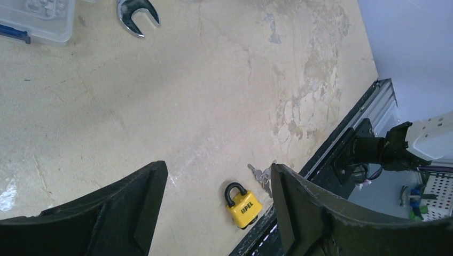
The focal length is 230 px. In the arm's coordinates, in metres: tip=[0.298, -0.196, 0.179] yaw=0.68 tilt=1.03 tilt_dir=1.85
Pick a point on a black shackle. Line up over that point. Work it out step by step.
Black shackle: at (233, 185)
Where the gripper would land: (148, 155)
Error right in the picture ≈ 0.124 m
Error up in the picture ≈ -0.047 m
Picture right, in the arm's axes = (cos(yaw), sin(yaw)) = (cos(0.68), sin(0.68)) = (0.778, 0.629)
Picture up, in the arm's axes = (-sin(yaw), cos(yaw)) = (-0.629, 0.778)
Move = error right * picture right + error up * picture up = 0.124 * (0.778, 0.629) + (-0.047) * (-0.629, 0.778) = (0.126, 0.041) m
New position = tip + move = (0.298, -0.196) + (0.126, 0.041) = (0.424, -0.155) m
Distance to move = sqrt(0.126^2 + 0.041^2) = 0.133 m
Already lined up (within 0.02 m)? 0.133 >= 0.02, so no
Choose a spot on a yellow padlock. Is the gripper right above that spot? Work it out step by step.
Yellow padlock: at (244, 207)
Where the gripper would land: (148, 155)
Error right in the picture ≈ 0.136 m
Error up in the picture ≈ -0.079 m
Picture right, in the arm's axes = (cos(yaw), sin(yaw)) = (cos(0.68), sin(0.68)) = (0.778, 0.629)
Picture up, in the arm's axes = (-sin(yaw), cos(yaw)) = (-0.629, 0.778)
Move = error right * picture right + error up * picture up = 0.136 * (0.778, 0.629) + (-0.079) * (-0.629, 0.778) = (0.155, 0.024) m
New position = tip + move = (0.298, -0.196) + (0.155, 0.024) = (0.453, -0.172) m
Distance to move = sqrt(0.155^2 + 0.024^2) = 0.157 m
Lined up (within 0.02 m)? 0.157 >= 0.02, so no
